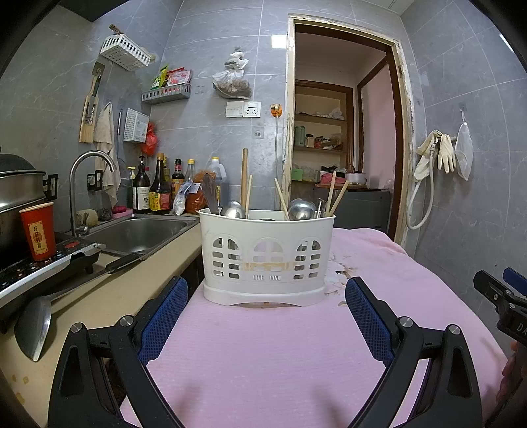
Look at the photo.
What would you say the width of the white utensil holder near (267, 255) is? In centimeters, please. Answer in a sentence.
The real width of the white utensil holder near (267, 255) is roughly 17.5 cm.
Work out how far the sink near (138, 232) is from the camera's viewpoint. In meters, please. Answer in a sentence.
Along the camera's viewing axis, the sink near (138, 232) is 0.723 m out.
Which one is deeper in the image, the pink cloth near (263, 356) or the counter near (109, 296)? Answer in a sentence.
Of the counter near (109, 296) and the pink cloth near (263, 356), the camera is farther from the counter.
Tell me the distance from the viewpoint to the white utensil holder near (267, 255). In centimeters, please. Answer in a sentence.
The estimated depth of the white utensil holder near (267, 255) from the camera is 25.1 cm.
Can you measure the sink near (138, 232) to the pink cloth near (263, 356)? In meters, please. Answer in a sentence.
The vector from the sink near (138, 232) to the pink cloth near (263, 356) has a length of 0.760 m.
